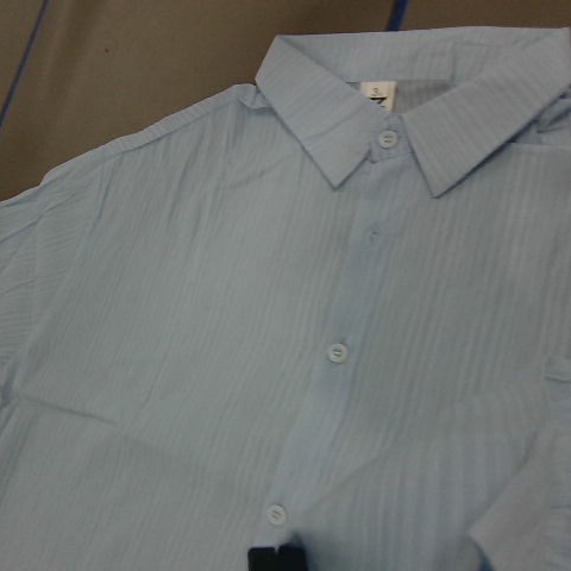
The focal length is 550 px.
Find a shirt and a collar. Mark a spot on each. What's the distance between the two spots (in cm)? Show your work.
Shirt: at (300, 314), depth: about 37.2 cm
Collar: at (503, 71), depth: about 34.5 cm
Difference across the image: about 19.8 cm
Depth difference = 37.2 - 34.5 = 2.7 cm
Straight-line distance = sqrt(difference across the image^2 + depth difference^2) = sqrt(19.8^2 + 2.7^2) = 20.0 cm
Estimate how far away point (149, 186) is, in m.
0.47
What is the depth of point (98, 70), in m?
0.54
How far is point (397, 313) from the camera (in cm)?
34.3
